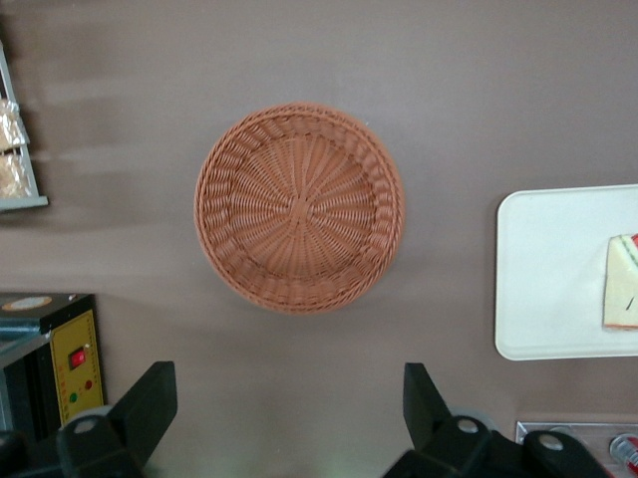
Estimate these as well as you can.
Operator: Quick one: pixel column 593, row 38 nearer the lens than pixel column 221, row 427?
Robot: yes
Operator: From this vantage point, how far off is pixel column 92, row 111?
Robot: 58.2 cm
Operator: Find the depth of pixel column 380, row 94.
Robot: 55.6 cm
Operator: Find the distance between pixel column 89, row 340 and the camera.
Robot: 61.3 cm
Operator: the depth at pixel column 40, row 248?
Robot: 62.5 cm
Operator: What's the camera's distance to pixel column 436, row 179?
Robot: 57.3 cm
